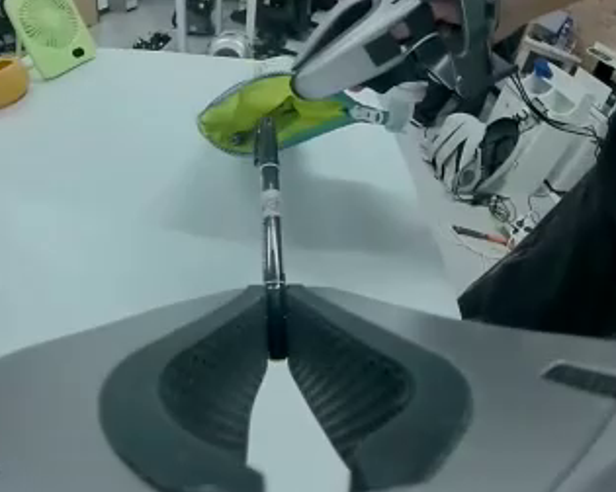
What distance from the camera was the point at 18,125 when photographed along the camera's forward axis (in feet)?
0.85

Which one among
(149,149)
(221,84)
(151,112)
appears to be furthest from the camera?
(221,84)

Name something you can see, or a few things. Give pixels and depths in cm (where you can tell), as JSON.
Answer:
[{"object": "pen", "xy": [270, 217]}, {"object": "pouch", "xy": [264, 108], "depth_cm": 19.7}]

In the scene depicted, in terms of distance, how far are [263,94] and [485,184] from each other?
65.24 inches

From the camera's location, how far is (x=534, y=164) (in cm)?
146.9

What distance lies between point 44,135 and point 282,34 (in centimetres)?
237.1

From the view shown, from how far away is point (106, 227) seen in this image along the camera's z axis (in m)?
0.23

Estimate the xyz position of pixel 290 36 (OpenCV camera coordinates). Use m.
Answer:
(-0.113, -1.727, 2.028)

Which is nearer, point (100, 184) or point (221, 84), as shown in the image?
point (100, 184)

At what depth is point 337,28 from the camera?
18.4cm

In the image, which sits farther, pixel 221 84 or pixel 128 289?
pixel 221 84

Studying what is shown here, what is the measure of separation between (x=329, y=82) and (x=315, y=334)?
0.519 feet

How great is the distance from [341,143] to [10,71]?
50.0 cm

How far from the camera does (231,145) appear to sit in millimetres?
213

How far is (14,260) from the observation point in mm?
184

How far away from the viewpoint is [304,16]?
6.083ft

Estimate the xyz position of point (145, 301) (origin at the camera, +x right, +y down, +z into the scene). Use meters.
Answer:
(-0.114, 0.046, 0.202)

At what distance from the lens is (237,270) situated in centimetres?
23.2
